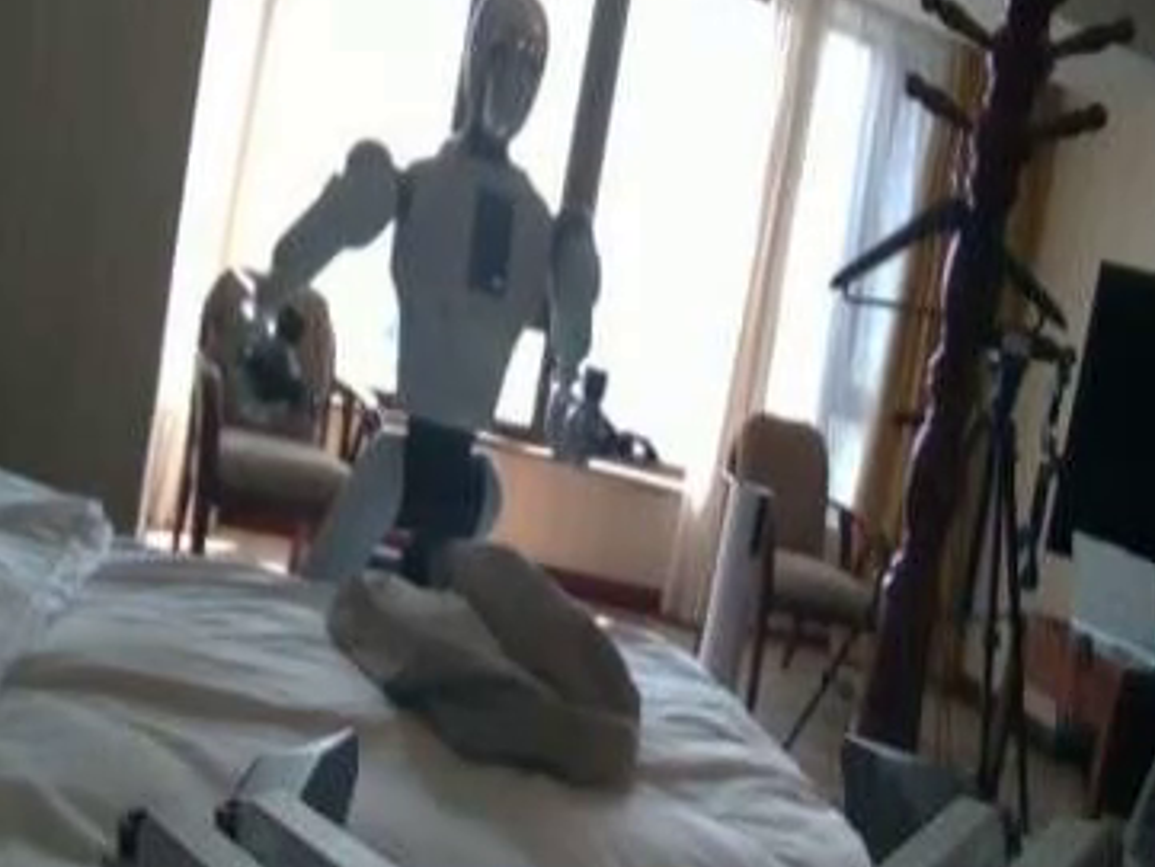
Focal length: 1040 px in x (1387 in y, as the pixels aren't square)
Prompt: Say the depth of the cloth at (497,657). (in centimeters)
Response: 134.6 centimeters.

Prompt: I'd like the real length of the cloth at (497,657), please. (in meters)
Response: 0.380 meters.

